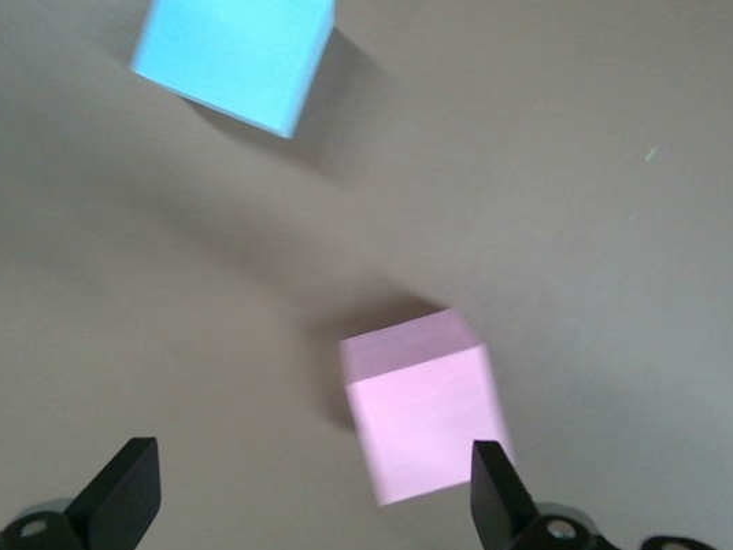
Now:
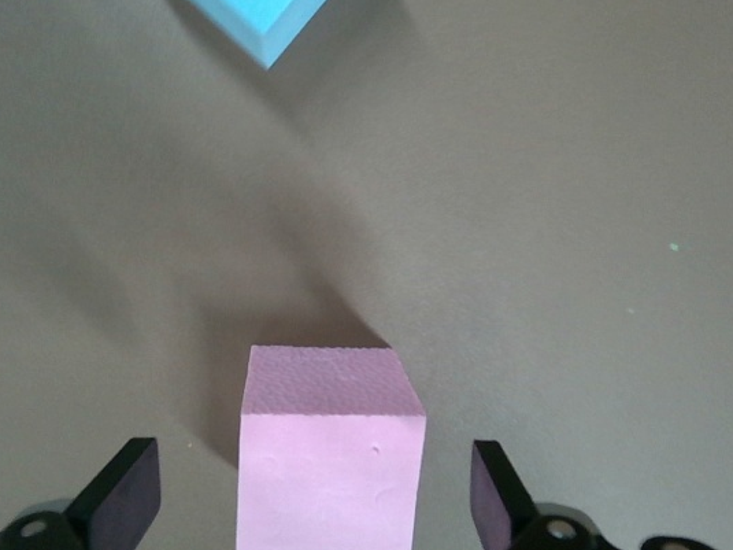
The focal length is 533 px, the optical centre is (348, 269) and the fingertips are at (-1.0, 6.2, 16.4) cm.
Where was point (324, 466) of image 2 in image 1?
[418, 404]
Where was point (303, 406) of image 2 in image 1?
[389, 367]
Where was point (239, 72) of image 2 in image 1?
[269, 148]
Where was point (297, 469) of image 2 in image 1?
[400, 412]
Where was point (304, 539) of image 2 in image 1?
[422, 461]
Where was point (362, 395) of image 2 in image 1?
[431, 347]
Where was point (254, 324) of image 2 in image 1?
[338, 324]
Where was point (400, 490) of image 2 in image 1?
[481, 405]
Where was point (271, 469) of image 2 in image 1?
[381, 418]
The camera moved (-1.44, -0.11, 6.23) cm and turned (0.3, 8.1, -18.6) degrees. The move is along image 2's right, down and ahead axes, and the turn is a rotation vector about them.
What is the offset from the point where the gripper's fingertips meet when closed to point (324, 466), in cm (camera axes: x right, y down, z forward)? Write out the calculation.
Match in image 1: (418, 404)
Lens distortion: small
With the camera's turn undone = (418, 404) rotated by (-0.3, -8.1, 18.6) degrees = (297, 410)
Parallax in y = 410 - 466 = -56 px
Pixels from centre = 410 - 269 = 141 px
Depth = (focal length × move down - pixels from centre × move ahead) / parallax = (533 × (-0.11) - 141 × 6.23) / (-56) = (-58.63 - 878.43) / (-56) = -937.06 / (-56) = 16.7 cm
Right of the camera = (x - centre x) × depth / focal length = (324 - 348) × 16.7 / 533 = -0.8 cm
Down from the camera = (y - centre y) × depth / focal length = (466 - 269) × 16.7 / 533 = 6.2 cm
Offset = (right, down, depth) - fingertips = (-0.8, 6.2, 16.7) - (-1.0, 6.2, 16.4) = (0.2, 0.0, 0.3) cm
Would closing now pinch that exact spot? yes
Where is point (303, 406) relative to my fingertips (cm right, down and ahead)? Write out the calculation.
Match in image 1: (389, 367)
Lens distortion: small
With the camera's turn undone = (389, 367) rotated by (-0.3, -8.1, 18.6) degrees = (281, 366)
Parallax in y = 366 - 406 = -40 px
Pixels from centre = 366 - 269 = 97 px
Depth = (focal length × move down - pixels from centre × move ahead) / parallax = (533 × (-0.11) - 97 × 6.23) / (-40) = (-58.63 - 604.31) / (-40) = -662.94 / (-40) = 16.6 cm
Right of the camera = (x - centre x) × depth / focal length = (303 - 348) × 16.6 / 533 = -1.4 cm
Down from the camera = (y - centre y) × depth / focal length = (406 - 269) × 16.6 / 533 = 4.3 cm
Offset = (right, down, depth) - fingertips = (-1.4, 4.3, 16.6) - (-1.0, 6.2, 16.4) = (-0.4, -1.9, 0.2) cm
Would closing now pinch that exact spot? no
